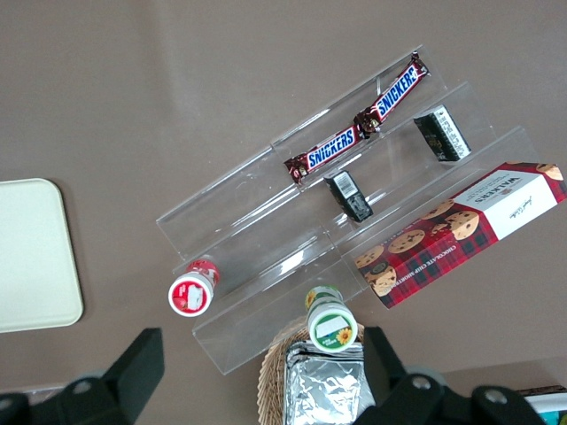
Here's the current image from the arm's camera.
Query: Nearer to camera: the surface at (359, 193), or the surface at (392, 334)?
Result: The surface at (359, 193)
Query: Depth reading at the surface at (213, 281)?
Result: Approx. 0.475 meters
Query: Depth of the surface at (280, 210) from the viewer?
Result: Approx. 0.578 meters
Query: In the actual world, the surface at (359, 193) is how far from the surface at (280, 210)?
Result: Approx. 0.155 meters
